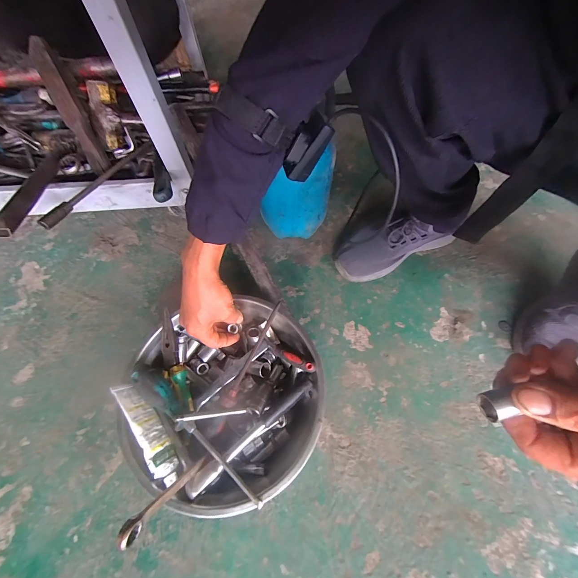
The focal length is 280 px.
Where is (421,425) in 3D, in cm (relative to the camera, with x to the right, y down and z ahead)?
(19.9, 20.4, 42.8)

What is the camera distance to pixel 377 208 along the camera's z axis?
0.604m

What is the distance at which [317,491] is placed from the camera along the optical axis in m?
0.389

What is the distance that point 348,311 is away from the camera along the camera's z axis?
51.1 cm

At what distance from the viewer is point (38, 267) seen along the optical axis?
1.822ft

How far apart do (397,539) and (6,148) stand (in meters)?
0.927

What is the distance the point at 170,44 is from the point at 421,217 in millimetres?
637

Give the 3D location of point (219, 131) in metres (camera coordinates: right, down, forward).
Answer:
(-0.067, -0.150, 0.269)

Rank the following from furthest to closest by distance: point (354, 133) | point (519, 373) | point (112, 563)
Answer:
point (354, 133) → point (112, 563) → point (519, 373)

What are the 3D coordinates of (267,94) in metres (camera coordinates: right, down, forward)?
(-0.018, -0.168, 0.244)

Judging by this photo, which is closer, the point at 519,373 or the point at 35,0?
the point at 519,373

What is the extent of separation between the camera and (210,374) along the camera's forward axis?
0.443m

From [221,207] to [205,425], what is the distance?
0.277m

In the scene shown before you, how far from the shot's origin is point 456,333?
1.613ft

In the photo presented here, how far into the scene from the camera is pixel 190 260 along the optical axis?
331mm

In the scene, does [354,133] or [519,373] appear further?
[354,133]

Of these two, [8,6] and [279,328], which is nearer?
[279,328]

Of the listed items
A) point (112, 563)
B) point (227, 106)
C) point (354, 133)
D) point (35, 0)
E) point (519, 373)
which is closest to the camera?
point (519, 373)

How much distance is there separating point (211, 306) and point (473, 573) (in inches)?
18.09

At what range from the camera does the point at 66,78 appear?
19.65 inches

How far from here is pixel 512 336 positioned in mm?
478

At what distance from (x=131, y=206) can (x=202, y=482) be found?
18.41 inches

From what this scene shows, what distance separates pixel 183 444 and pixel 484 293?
55.4 centimetres
